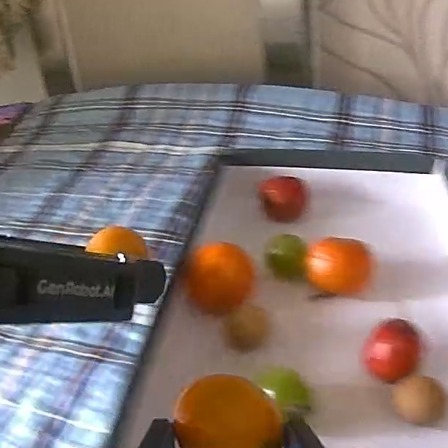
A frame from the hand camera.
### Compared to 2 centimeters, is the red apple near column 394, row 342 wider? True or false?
true

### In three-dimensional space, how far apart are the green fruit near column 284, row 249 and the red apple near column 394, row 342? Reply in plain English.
The real-world distance between the green fruit near column 284, row 249 and the red apple near column 394, row 342 is approximately 10.4 centimeters.

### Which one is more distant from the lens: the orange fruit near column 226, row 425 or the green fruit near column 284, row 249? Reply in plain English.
As for the orange fruit near column 226, row 425 and the green fruit near column 284, row 249, the farther away is the green fruit.

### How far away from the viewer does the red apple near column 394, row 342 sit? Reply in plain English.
The depth of the red apple near column 394, row 342 is 25.9 centimeters.

